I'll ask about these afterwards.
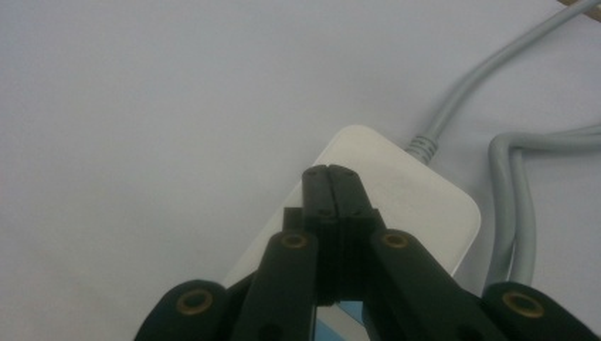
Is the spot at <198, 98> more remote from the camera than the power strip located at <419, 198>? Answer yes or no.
Yes.

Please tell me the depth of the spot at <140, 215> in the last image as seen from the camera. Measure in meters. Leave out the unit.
0.153

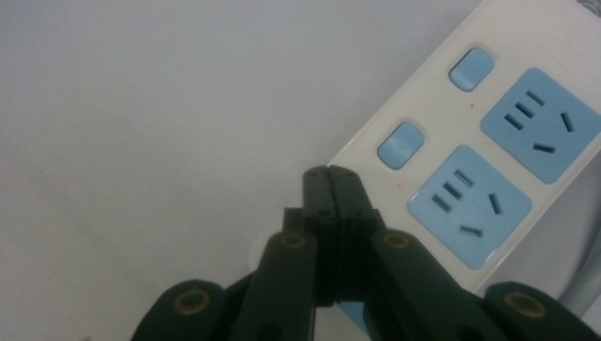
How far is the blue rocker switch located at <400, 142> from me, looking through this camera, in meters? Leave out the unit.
0.119

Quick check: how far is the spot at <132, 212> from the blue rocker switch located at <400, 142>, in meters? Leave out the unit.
0.128

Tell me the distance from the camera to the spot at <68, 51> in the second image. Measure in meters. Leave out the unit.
0.162

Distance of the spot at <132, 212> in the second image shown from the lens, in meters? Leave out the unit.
0.149

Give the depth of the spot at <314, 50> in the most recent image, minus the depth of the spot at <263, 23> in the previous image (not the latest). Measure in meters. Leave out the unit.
-0.025

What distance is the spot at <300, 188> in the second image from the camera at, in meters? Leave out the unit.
0.148

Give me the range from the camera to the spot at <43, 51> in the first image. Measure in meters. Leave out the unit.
0.175

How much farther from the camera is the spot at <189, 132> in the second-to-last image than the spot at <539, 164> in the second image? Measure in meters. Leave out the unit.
0.050

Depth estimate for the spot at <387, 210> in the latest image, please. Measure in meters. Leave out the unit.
0.115

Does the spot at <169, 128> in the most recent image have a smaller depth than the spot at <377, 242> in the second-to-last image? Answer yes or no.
No.

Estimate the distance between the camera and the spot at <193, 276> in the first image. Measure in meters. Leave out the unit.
0.147

